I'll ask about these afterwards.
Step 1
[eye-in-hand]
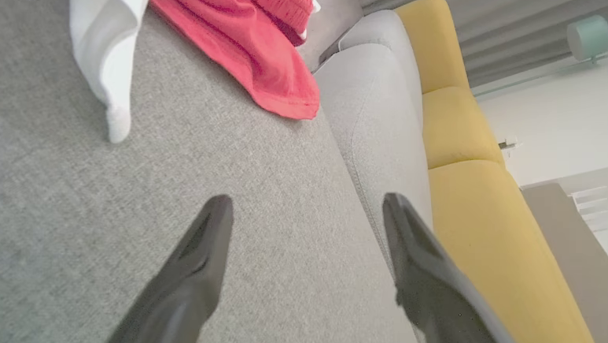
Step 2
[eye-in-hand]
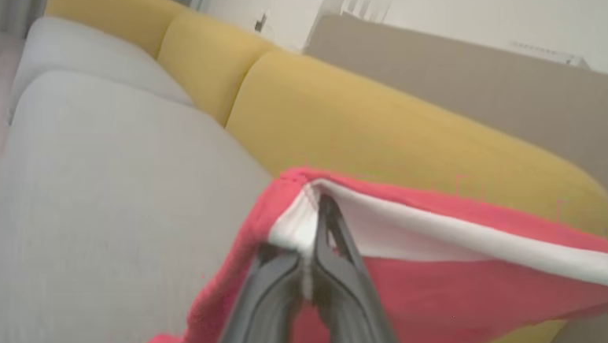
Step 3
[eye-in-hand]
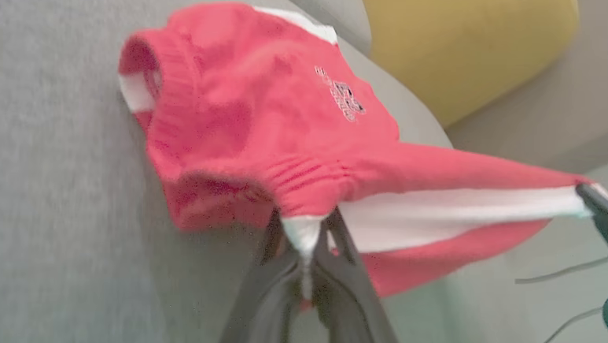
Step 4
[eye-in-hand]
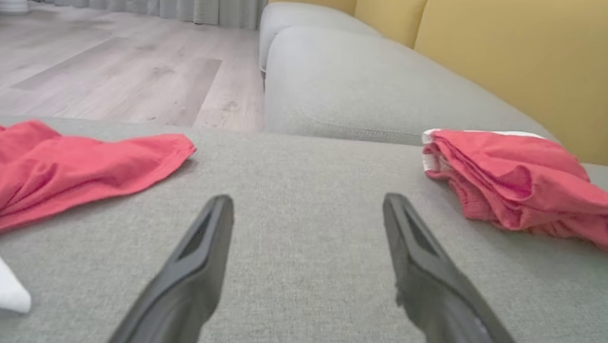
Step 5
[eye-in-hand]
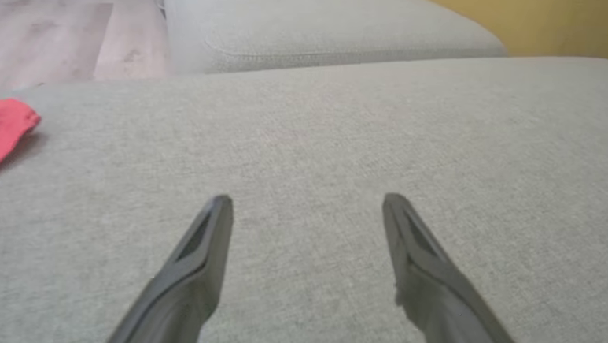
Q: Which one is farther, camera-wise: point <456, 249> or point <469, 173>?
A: Comparing point <456, 249> with point <469, 173>, the object at greater depth is point <469, 173>.
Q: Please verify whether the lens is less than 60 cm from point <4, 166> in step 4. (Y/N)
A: Y.
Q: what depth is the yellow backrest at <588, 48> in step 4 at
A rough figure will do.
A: The camera sees the yellow backrest at <588, 48> in step 4 at a depth of 78 cm.
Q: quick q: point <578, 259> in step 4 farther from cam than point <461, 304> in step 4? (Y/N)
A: Y.
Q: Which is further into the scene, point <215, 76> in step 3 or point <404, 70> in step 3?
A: Between point <215, 76> in step 3 and point <404, 70> in step 3, the greater distance from the camera belongs to point <404, 70> in step 3.
